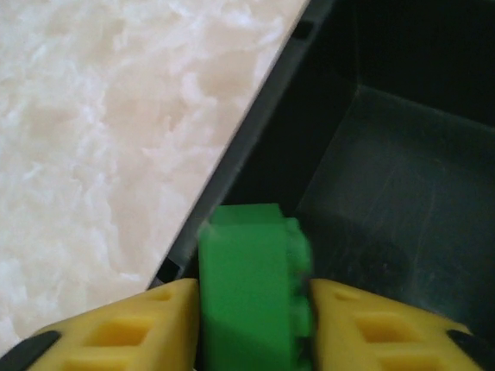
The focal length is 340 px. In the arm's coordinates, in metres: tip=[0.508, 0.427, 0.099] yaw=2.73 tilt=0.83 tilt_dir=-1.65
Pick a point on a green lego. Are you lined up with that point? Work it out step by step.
Green lego: at (247, 276)
Going straight down, the gripper lands at: (253, 295)
Offset right in the image ≈ 0.006 m
Offset up in the image ≈ 0.005 m
Image right, in the arm's axes = (cos(yaw), sin(yaw)) = (cos(2.73), sin(2.73)) = (-0.916, 0.400)
Image up, in the arm's axes = (-sin(yaw), cos(yaw)) = (-0.400, -0.916)
Move = offset right × image right + offset up × image up = 0.006 × (-0.916, 0.400) + 0.005 × (-0.400, -0.916) = (-0.007, -0.002) m
Goal = tip + move = (0.508, 0.427) + (-0.007, -0.002) = (0.501, 0.425) m
Length of the move = √((-0.007)² + (-0.002)²) = 0.007 m
Lined up (within 0.02 m)? 0.007 < 0.02, so yes
